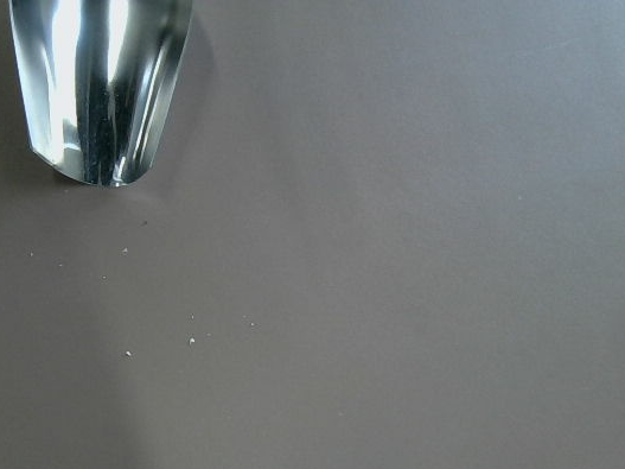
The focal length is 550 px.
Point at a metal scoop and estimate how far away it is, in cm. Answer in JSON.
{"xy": [97, 59], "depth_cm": 29.9}
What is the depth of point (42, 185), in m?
0.327
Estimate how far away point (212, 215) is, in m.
0.332
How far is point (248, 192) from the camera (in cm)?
33.2
